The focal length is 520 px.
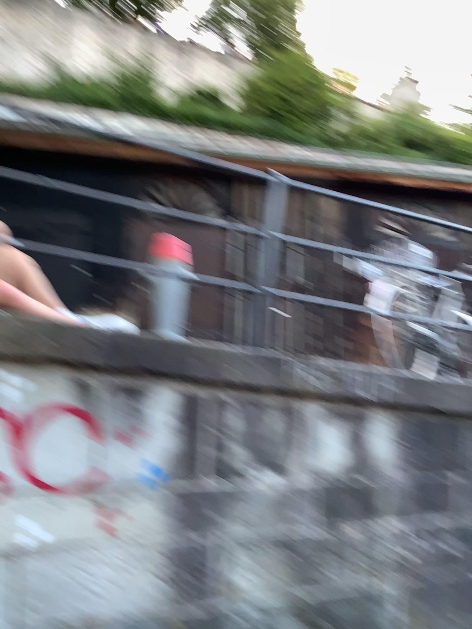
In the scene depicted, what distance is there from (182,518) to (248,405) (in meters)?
0.57

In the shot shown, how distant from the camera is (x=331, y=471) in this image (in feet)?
8.40

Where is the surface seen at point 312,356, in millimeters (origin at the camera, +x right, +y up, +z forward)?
(389, -245, 2637)

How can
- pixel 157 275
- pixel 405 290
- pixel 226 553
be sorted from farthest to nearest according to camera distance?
pixel 405 290, pixel 157 275, pixel 226 553

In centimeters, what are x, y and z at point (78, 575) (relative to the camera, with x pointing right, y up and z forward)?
(-61, -105, 205)

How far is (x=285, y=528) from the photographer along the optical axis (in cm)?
242

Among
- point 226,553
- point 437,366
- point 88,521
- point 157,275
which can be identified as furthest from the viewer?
point 157,275

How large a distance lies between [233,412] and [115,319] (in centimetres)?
68

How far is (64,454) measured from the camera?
2090 millimetres

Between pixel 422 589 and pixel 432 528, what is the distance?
30cm

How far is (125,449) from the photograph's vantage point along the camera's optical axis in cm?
219

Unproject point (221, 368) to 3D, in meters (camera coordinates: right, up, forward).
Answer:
(-0.06, -0.27, 2.35)

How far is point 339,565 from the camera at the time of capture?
2.50m

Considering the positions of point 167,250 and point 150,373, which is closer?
point 150,373

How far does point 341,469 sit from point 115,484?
1.11 meters

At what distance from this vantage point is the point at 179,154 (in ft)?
8.69

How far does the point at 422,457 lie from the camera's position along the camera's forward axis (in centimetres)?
278

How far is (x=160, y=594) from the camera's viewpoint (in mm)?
2150

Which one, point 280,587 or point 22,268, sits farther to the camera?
point 22,268

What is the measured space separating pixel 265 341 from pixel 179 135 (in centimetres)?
113

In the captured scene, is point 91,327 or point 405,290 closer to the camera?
point 91,327

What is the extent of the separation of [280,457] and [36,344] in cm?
121

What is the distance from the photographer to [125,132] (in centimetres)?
250
